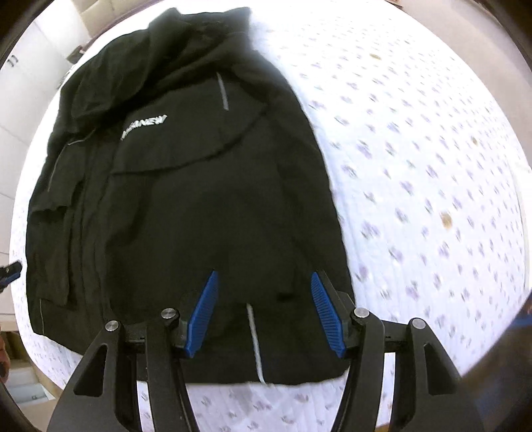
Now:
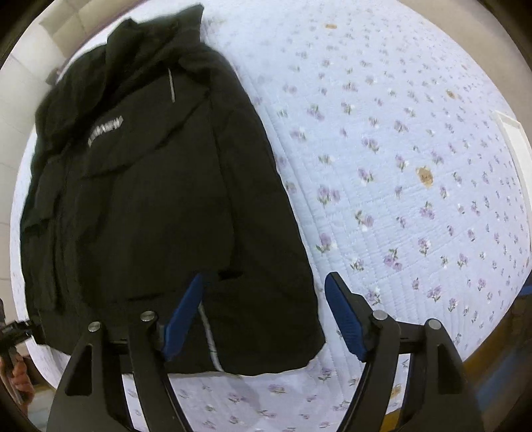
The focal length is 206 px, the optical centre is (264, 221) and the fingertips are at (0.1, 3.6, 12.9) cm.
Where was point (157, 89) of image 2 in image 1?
[207, 93]
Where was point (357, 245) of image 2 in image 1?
[388, 277]
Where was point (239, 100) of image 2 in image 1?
[301, 126]
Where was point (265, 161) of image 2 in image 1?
[325, 192]
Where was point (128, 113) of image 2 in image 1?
[172, 111]
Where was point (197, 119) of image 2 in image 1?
[256, 136]
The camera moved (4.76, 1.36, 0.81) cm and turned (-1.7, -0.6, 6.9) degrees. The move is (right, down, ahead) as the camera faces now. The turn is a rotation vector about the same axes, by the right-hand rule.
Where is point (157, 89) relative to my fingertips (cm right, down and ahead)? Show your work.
Match in image 1: (207, 93)
Lens distortion: too large to triangulate
Estimated depth ~ 17.9 cm
Right of the camera ~ -12.5 cm
Down from the camera ~ -15.4 cm
From the fingertips = (right, down, depth) - fingertips = (-12.5, -15.4, 17.9) - (0.1, 3.6, 12.9) = (-12.6, -19.0, 5.0) cm
If I closed now, would that point be between the fingertips? no
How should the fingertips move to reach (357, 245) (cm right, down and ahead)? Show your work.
Match in image 1: (388, 277)
Lens distortion: too large to triangulate
Estimated depth ~ 15.6 cm
Right of the camera ~ 7.7 cm
Down from the camera ~ 2.0 cm
From the fingertips = (right, down, depth) - fingertips = (7.7, 2.0, 15.6) - (0.1, 3.6, 12.9) = (7.6, -1.6, 2.7) cm
If I closed now, would that point be between the fingertips? no
